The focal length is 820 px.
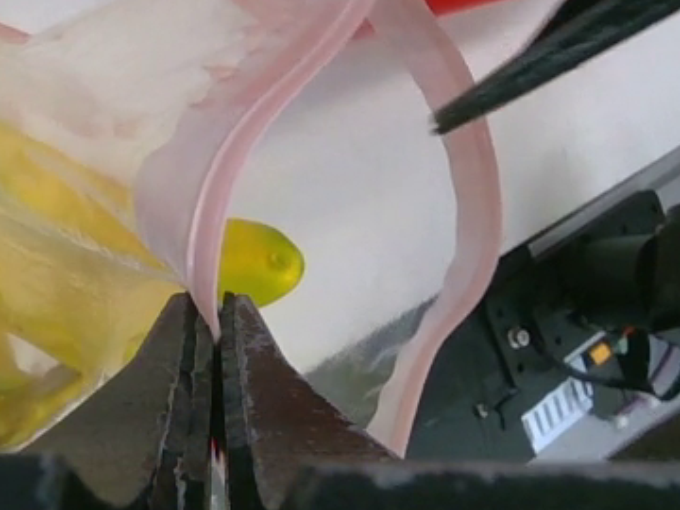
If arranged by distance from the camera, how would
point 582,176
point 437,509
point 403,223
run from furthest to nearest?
1. point 582,176
2. point 403,223
3. point 437,509

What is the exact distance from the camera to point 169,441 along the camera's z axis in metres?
0.081

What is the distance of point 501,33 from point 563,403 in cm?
26.2

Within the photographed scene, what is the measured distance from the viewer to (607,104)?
0.644 meters

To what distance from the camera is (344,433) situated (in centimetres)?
8.5

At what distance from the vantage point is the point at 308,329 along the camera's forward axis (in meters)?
0.482

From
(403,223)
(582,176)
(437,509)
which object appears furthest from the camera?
(582,176)

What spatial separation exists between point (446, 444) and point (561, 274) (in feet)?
0.488

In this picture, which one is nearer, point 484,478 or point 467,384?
point 484,478

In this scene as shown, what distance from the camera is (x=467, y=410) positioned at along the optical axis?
1.799 ft

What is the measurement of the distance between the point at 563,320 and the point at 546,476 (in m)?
0.576

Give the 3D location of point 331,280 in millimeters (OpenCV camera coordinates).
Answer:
(-8, 14, 492)

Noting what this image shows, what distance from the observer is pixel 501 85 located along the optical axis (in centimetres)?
16.5

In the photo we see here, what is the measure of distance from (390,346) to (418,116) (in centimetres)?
14.9

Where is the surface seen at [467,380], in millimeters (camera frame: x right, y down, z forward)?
(79, 80, 549)

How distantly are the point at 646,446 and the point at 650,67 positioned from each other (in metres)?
0.562

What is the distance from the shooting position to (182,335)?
4.54 inches

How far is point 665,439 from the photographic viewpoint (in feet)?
0.589

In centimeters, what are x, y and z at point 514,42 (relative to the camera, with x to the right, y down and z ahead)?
(12.0, -15.1, 58.8)

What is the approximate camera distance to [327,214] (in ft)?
1.617

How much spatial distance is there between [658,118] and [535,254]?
18.1 cm
